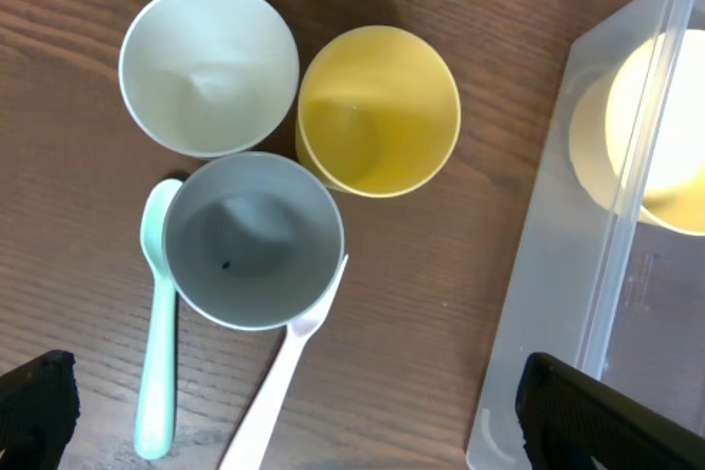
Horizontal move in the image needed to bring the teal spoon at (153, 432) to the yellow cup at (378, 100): right.
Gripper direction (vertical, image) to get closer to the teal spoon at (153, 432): down.
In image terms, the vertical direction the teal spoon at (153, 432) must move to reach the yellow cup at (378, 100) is up.
